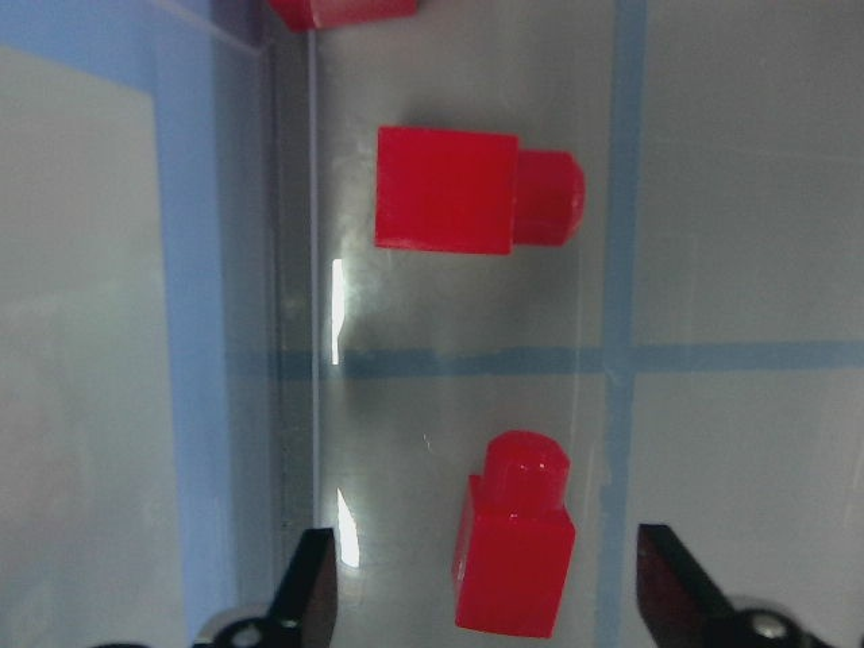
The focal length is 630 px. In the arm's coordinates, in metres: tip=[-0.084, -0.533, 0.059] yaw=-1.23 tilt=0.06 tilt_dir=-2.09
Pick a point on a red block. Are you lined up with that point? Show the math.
Red block: pixel (513, 554)
Spot straight below the gripper: (464, 459)
Gap right in the image: about 0.012 m
Gap up in the image: about -0.019 m
Image right, in the arm's axes = (cos(yaw), sin(yaw)) = (cos(-1.23), sin(-1.23)) = (0.334, -0.942)
Image up, in the arm's axes = (-sin(yaw), cos(yaw)) = (0.942, 0.334)
Move = gap right * image right + gap up * image up = 0.012 * (0.334, -0.942) + (-0.019) * (0.942, 0.334) = (-0.014, -0.018) m
New position = tip + move = (-0.084, -0.533) + (-0.014, -0.018) = (-0.098, -0.551) m
Length of the move = sqrt((-0.014)^2 + (-0.018)^2) = 0.023 m
Lined up (within 0.02 m)? 0.023 >= 0.02, so no
